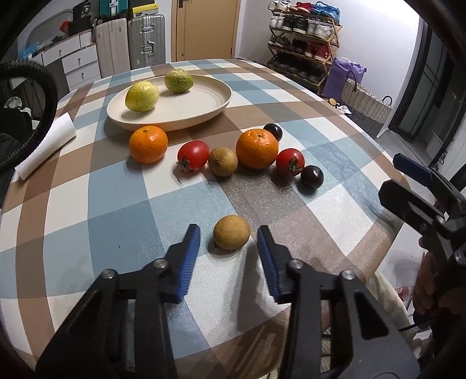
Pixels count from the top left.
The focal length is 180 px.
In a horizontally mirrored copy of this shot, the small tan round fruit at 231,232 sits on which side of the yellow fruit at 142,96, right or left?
left
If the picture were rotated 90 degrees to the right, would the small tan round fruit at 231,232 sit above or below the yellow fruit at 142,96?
below
